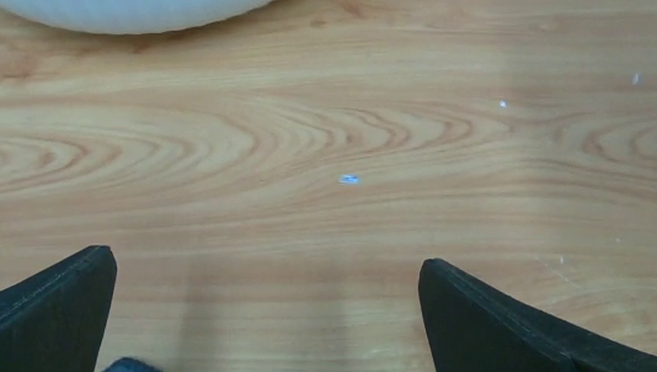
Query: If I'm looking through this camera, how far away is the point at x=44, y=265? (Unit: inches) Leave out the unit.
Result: 8.8
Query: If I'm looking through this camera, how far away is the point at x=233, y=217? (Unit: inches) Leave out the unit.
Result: 9.2
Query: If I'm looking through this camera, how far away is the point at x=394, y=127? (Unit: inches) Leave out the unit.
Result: 10.1
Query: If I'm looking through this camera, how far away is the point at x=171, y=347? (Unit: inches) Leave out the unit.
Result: 8.2
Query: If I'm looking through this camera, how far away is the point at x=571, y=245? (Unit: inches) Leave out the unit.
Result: 9.1
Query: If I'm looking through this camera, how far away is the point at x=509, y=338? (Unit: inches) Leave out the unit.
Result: 3.9
